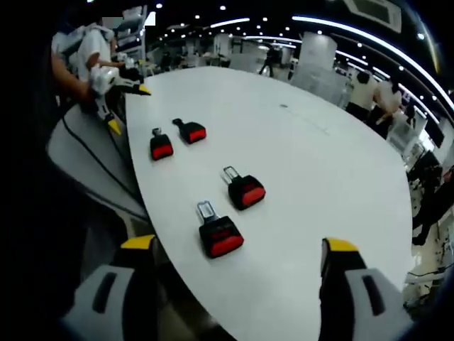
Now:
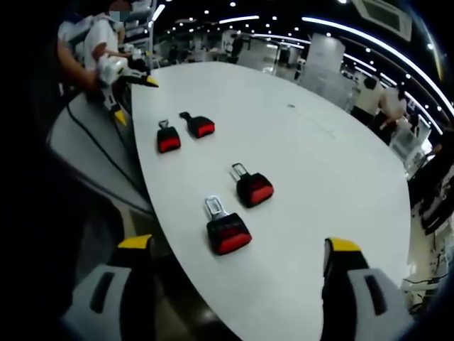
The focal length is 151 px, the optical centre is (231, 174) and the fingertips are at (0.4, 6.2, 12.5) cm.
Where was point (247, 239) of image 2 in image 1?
[239, 241]
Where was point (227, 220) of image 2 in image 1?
[219, 223]
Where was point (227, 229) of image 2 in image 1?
[218, 232]
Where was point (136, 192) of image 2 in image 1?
[132, 199]
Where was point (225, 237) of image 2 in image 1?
[217, 240]
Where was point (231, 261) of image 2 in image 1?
[225, 264]
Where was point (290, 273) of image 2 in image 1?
[286, 274]
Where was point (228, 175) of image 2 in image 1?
[220, 178]
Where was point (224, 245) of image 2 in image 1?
[216, 248]
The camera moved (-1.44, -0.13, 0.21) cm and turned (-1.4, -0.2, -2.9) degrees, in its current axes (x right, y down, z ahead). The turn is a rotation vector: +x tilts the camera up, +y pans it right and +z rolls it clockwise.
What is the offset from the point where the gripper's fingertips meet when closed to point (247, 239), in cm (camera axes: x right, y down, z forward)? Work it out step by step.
Same point in image 1: (239, 241)
Lens distortion: small
Corrected for the turn = (239, 241) rotated by (1.4, 0.2, 2.9) degrees = (236, 237)
Disparity in x = 236 - 247 = -11 px
Pixels from centre = 236 - 231 = 5 px
Depth = (focal length * move right - pixels from centre * move ahead) / disparity = (151 * (-1.44) - 5 * 0.21) / (-11) = (-217.44 - 1.05) / (-11) = -218.49 / (-11) = 19.9 cm
Right of the camera: about 2.2 cm
Down from the camera: about 9.2 cm
Offset = (right, down, depth) - fingertips = (2.2, 9.2, 19.9) - (0.4, 6.2, 12.5) = (1.8, 3.0, 7.4) cm
Would closing now pinch that exact spot? no
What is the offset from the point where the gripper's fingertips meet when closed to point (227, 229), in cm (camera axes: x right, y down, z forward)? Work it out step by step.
Same point in image 1: (218, 232)
Lens distortion: small
Corrected for the turn = (218, 232) rotated by (1.4, 0.2, 2.9) degrees = (216, 227)
Disparity in x = 216 - 227 = -11 px
Pixels from centre = 216 - 231 = -15 px
Depth = (focal length * move right - pixels from centre * move ahead) / disparity = (151 * (-1.44) - (-15) * 0.21) / (-11) = (-217.44 - (-3.15)) / (-11) = -214.29 / (-11) = 19.5 cm
Right of the camera: about -0.6 cm
Down from the camera: about 7.5 cm
Offset = (right, down, depth) - fingertips = (-0.6, 7.5, 19.5) - (0.4, 6.2, 12.5) = (-1.0, 1.3, 7.0) cm
Would closing now pinch that exact spot? no
